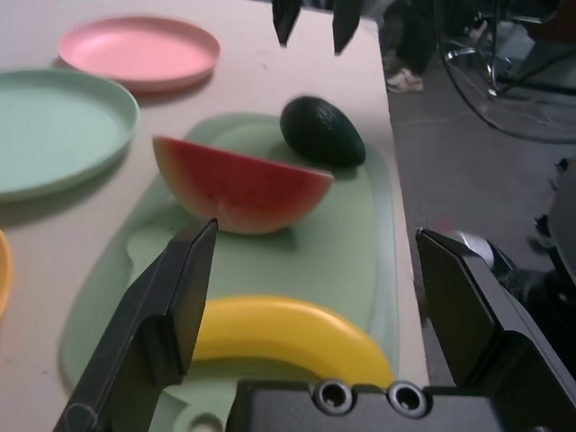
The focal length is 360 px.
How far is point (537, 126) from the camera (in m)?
2.098
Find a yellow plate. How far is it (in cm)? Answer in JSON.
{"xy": [4, 251], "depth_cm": 22.1}
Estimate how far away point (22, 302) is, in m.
0.227
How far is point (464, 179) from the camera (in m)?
1.676
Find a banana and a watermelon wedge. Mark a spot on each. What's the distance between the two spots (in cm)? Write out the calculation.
Banana: at (301, 333), depth ≈ 19.8 cm
Watermelon wedge: at (255, 195), depth ≈ 25.5 cm
Gap across the image ≈ 8.6 cm
Depth gap = 25.5 − 19.8 = 5.7 cm
Distance = √(gap across the image² + depth gap²) = √(8.6² + 5.7²) = 10.3 cm
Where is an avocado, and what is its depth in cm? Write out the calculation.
Position in the image: (319, 132)
Edge pixels: (283, 111), (365, 156)
Size in pixels = √((365 − 283)² + (156 − 111)²) = 94 px
Actual size ≈ 9.3 cm
Depth = focal length × actual size ÷ size in pixels = 360 × 9.3 ÷ 94 = 35.6 cm
